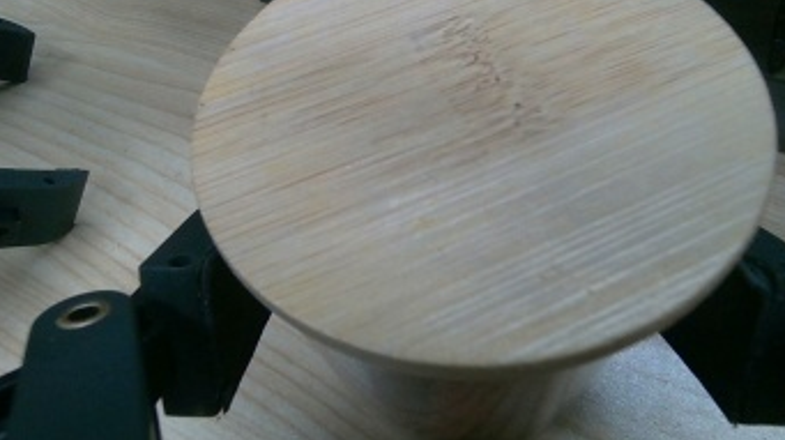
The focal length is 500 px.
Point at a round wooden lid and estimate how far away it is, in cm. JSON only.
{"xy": [486, 132], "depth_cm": 5.1}
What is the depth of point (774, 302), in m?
0.063
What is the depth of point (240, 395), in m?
0.124
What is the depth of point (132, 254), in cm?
15.2
